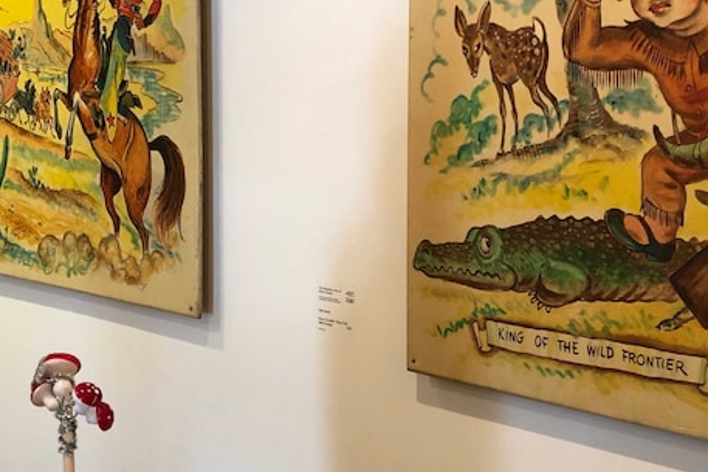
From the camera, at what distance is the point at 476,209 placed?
3.68ft

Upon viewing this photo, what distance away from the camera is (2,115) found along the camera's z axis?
1814mm

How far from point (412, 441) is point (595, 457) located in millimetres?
277

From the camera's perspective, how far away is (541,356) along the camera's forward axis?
3.57ft

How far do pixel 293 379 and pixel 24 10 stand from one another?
0.94m

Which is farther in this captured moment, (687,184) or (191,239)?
(191,239)

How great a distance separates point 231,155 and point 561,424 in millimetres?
684

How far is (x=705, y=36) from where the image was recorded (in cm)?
92

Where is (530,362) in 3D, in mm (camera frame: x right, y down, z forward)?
(218, 156, 1099)

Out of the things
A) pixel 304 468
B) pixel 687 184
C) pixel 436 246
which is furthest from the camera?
pixel 304 468

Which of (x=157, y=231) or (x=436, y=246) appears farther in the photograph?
(x=157, y=231)

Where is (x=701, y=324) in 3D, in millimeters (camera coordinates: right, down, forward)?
(371, 94, 957)

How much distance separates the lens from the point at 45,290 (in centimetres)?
186

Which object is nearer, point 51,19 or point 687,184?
point 687,184

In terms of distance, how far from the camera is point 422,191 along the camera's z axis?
1172mm

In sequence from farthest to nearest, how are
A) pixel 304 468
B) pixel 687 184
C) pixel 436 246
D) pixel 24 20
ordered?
pixel 24 20, pixel 304 468, pixel 436 246, pixel 687 184

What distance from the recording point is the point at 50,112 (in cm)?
169

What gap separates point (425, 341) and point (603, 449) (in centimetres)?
26

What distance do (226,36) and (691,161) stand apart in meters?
0.79

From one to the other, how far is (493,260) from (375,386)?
0.99 ft

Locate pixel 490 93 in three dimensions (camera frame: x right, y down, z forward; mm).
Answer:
(169, -177, 1089)

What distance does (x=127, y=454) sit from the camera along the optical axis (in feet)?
5.61

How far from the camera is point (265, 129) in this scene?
140 centimetres
